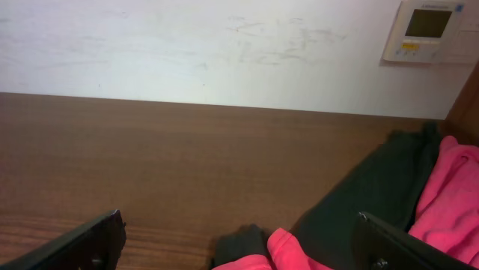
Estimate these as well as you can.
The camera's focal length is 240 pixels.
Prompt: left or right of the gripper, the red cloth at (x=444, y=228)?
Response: Right, as far as I can tell.

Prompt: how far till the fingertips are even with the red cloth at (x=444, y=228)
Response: About 0.153 m along the axis.

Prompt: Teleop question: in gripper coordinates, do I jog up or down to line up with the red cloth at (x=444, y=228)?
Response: It's down.

